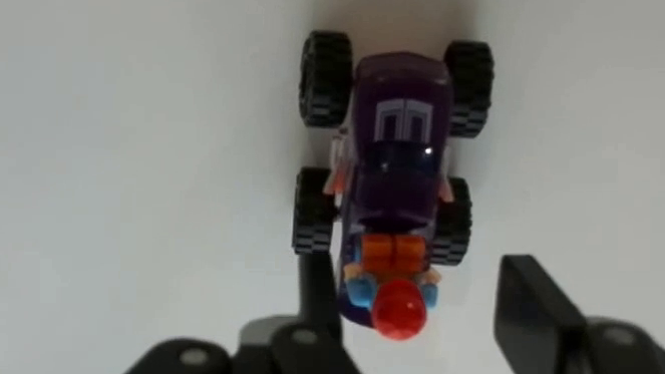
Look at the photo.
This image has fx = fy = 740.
Query: How far off is pixel (123,215) from whoever took this picture in inches? Number only.
Result: 9.3
Query: Please identify which of pixel (394,282) and pixel (349,70) is nearest the camera.
Result: pixel (394,282)
Query: Estimate the camera's range to pixel (158,329). I need it in inches. Number only.
Result: 9.9
Query: Of pixel (250,280) and pixel (388,143), which sits deeper in the scene?
Result: pixel (250,280)
Query: If you stretched a string from pixel (349,70) straight to pixel (250,280), how long would it be in inches? Number only.
Result: 3.2
Query: camera to pixel (455,149) distance pls
I need it in inches. Number only.
Result: 9.1
Query: How far does pixel (158,329) sit from pixel (455,149) in inches? Number only.
Result: 4.6
